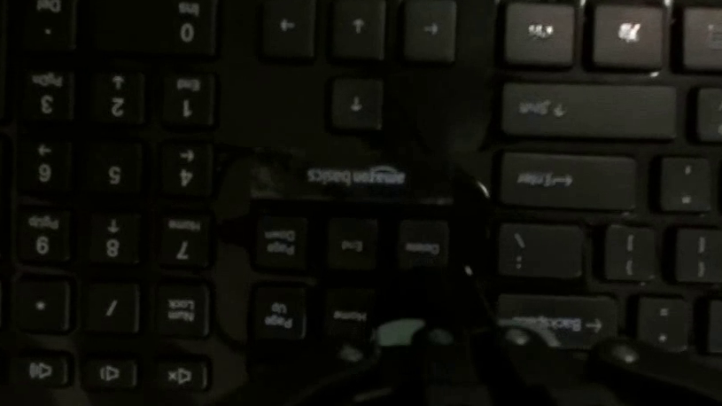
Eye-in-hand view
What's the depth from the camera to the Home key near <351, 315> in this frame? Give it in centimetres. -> approximately 17.5 centimetres
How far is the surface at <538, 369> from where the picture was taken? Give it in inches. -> approximately 4.6 inches
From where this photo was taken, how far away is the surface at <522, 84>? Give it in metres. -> approximately 0.179 metres
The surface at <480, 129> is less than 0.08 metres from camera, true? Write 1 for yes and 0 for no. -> 0
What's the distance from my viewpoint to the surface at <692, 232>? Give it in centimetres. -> approximately 18.0 centimetres
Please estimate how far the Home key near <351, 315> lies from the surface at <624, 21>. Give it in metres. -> approximately 0.107 metres
